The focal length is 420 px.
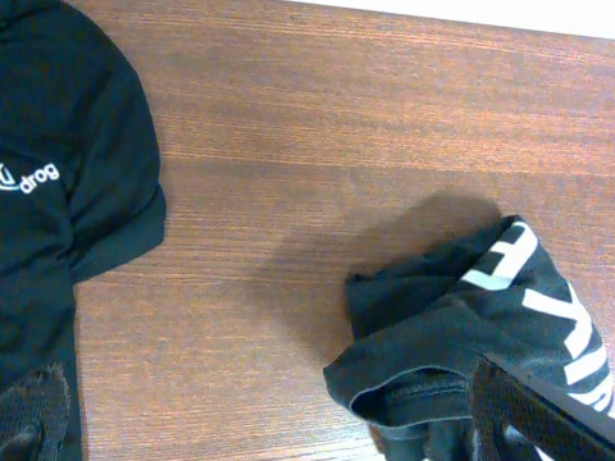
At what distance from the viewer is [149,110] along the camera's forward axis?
0.325m

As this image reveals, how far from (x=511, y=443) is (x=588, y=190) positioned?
1.480ft

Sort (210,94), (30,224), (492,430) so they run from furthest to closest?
1. (210,94)
2. (30,224)
3. (492,430)

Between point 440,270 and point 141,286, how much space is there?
25.8cm

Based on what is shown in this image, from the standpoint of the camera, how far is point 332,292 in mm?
369

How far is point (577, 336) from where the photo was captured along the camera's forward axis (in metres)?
0.318

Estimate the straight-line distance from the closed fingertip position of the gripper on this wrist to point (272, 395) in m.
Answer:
0.276

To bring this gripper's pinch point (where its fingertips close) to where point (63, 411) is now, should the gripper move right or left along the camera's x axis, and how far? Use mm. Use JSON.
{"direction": "left", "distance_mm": 47}

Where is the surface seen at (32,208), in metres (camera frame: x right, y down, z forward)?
(-0.203, -0.017, 0.289)

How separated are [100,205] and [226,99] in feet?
0.449

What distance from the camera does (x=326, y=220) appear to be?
37.1cm

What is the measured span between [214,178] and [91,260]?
117 mm

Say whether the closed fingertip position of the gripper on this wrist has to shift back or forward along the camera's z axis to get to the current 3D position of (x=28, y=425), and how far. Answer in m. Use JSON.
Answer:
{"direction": "back", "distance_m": 0.019}

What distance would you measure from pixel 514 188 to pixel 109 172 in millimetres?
375

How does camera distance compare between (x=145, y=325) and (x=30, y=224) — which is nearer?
(x=30, y=224)

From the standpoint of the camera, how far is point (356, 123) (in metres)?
0.385

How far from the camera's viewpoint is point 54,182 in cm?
29.3

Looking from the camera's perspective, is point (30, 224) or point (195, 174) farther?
point (195, 174)

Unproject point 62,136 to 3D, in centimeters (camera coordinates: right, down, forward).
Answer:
(-18.7, -7.2, 30.1)

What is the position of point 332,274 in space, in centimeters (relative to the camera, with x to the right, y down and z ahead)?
(2.1, 3.9, 37.0)

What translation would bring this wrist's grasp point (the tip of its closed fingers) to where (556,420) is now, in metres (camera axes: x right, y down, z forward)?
(0.050, -0.003, -0.024)

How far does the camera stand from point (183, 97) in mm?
343

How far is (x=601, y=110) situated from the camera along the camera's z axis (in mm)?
463

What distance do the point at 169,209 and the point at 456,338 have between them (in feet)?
0.773

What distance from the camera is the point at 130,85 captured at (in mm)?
320

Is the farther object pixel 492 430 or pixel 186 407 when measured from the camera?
pixel 186 407

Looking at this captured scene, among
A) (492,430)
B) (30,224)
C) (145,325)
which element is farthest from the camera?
(145,325)
